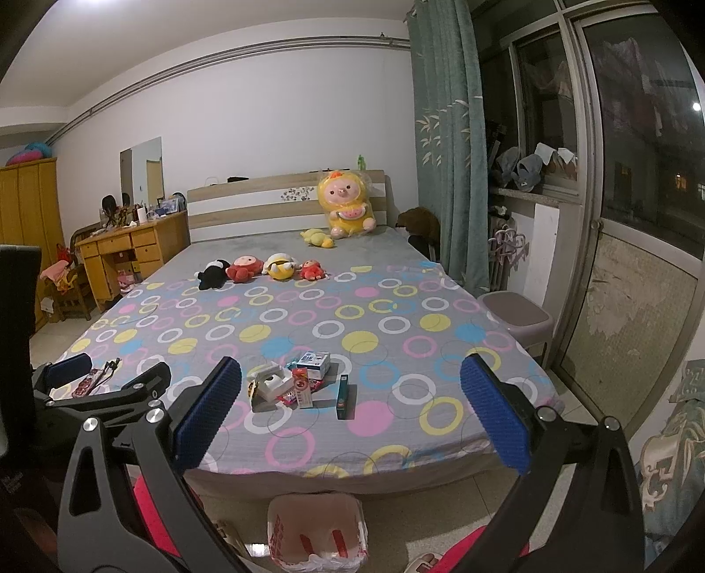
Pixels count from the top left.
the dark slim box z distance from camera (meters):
0.54
